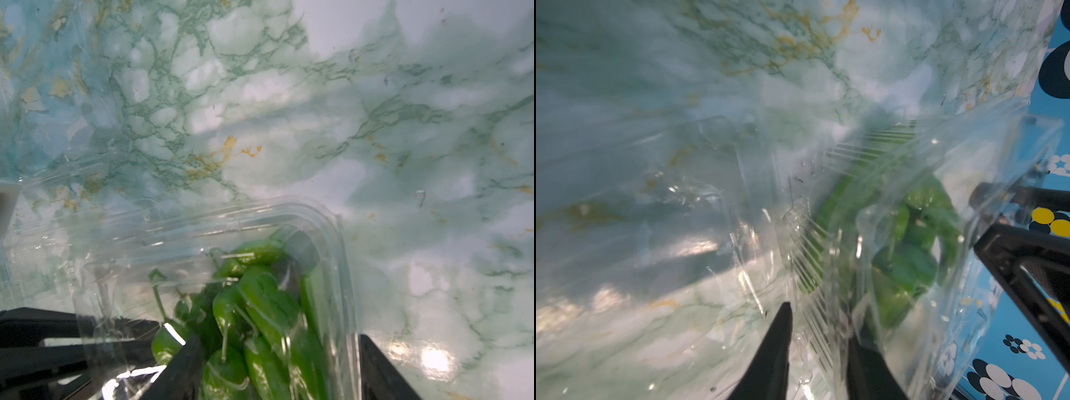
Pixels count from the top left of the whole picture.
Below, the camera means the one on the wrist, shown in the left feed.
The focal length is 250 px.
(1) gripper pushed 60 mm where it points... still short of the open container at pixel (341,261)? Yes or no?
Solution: No.
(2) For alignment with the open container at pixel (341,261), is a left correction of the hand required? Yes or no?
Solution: No.
